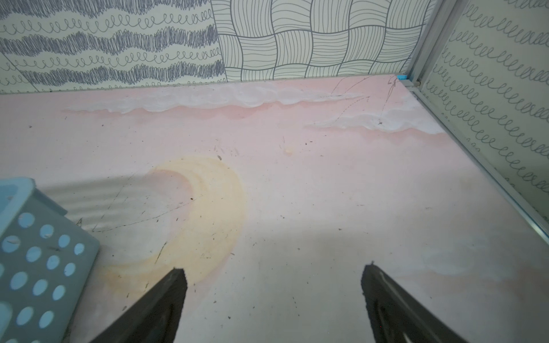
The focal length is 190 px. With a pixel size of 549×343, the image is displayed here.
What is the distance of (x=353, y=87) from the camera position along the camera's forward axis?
0.35m

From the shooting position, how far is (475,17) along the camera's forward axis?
0.975 feet

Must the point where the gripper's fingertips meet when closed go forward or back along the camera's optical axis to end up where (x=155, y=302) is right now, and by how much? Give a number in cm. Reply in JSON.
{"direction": "back", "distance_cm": 2.4}

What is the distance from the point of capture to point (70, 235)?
0.493 feet

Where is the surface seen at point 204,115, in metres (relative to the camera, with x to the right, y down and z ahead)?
(-0.109, -0.079, 0.313)

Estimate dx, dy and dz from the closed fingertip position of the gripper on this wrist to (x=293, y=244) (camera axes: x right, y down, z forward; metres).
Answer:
(0.020, 0.016, 0.083)

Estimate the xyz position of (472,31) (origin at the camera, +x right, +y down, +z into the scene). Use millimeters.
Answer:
(316, -200, 302)

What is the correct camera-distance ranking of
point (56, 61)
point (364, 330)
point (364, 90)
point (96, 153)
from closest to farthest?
point (364, 330)
point (96, 153)
point (364, 90)
point (56, 61)

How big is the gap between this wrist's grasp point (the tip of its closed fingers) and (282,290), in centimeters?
7.4

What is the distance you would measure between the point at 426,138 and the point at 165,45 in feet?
1.50

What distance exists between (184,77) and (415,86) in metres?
0.48

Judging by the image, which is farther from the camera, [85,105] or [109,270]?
[85,105]

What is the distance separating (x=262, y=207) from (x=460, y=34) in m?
0.43

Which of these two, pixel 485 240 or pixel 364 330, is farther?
pixel 485 240

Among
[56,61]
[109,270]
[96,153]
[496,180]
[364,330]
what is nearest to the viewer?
[364,330]

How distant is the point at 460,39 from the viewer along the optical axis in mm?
322

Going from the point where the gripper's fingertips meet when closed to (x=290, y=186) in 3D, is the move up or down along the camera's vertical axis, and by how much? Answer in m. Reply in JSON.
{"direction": "up", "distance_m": 0.030}

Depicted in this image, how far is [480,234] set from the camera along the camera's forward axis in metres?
0.18

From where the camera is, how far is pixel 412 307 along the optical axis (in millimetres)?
70

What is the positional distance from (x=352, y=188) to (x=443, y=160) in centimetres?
12.4

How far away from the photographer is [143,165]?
0.25 meters

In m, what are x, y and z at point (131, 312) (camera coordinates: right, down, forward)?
(-0.047, 0.046, 0.065)

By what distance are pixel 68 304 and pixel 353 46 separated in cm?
49.8

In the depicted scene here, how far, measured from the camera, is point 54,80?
402mm

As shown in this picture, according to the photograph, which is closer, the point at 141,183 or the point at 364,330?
the point at 364,330

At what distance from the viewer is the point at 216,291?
0.515 ft

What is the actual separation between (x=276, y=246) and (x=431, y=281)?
5.08 inches
